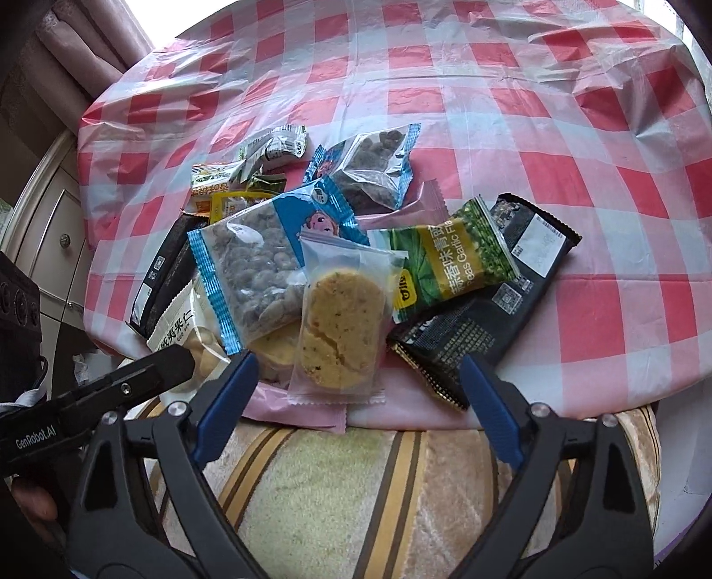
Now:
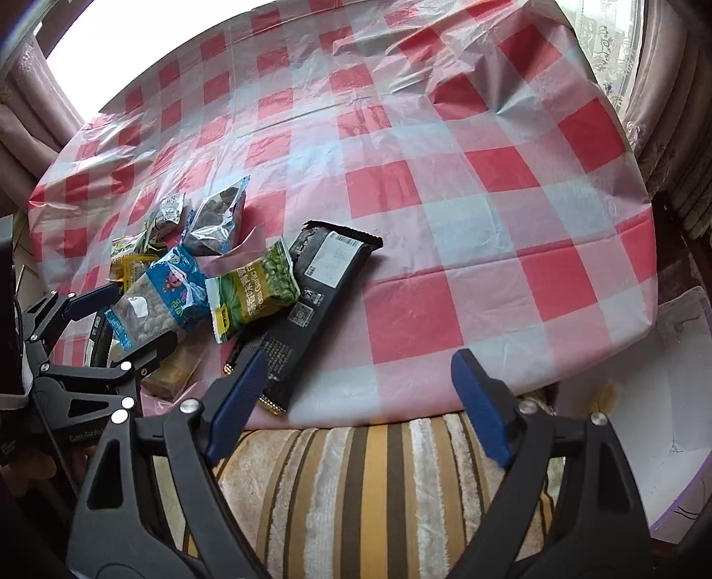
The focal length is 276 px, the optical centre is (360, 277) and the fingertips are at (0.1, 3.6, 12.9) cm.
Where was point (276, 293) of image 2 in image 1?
[490, 269]
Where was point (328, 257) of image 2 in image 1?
[536, 241]
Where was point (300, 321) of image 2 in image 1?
[507, 307]
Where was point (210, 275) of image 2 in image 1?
[370, 227]
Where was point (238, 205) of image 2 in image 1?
[408, 153]
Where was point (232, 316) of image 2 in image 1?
[421, 288]
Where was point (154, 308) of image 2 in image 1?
[275, 258]
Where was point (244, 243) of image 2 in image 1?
[421, 199]
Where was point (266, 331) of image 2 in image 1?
[458, 311]
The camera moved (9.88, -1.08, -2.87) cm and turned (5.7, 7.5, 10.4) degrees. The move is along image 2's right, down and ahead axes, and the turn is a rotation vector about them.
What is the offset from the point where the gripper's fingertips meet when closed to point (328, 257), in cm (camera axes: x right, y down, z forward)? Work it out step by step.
Same point in image 1: (536, 241)
Lens distortion: too large to triangulate
Depth by eye ≈ 18.0 cm
Right of the camera = (x − centre x) × depth ÷ focal length = (328 − 360) × 18.0 ÷ 276 = -2.1 cm
Down from the camera = (y − centre y) × depth ÷ focal length = (257 − 277) × 18.0 ÷ 276 = -1.3 cm
Offset = (right, down, depth) − fingertips = (-2.1, -1.3, 18.0) − (0.1, 3.6, 12.9) = (-2.2, -4.9, 5.1) cm
If I closed now, would that point be between the fingertips? no
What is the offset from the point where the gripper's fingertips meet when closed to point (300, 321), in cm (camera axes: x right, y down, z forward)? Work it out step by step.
Same point in image 1: (507, 307)
Lens distortion: too large to triangulate
Depth by eye ≈ 16.5 cm
Right of the camera = (x − centre x) × depth ÷ focal length = (300 − 360) × 16.5 ÷ 276 = -3.6 cm
Down from the camera = (y − centre y) × depth ÷ focal length = (321 − 277) × 16.5 ÷ 276 = 2.6 cm
Offset = (right, down, depth) − fingertips = (-3.6, 2.6, 16.5) − (0.1, 3.6, 12.9) = (-3.7, -1.0, 3.6) cm
If I closed now, would that point be between the fingertips? no
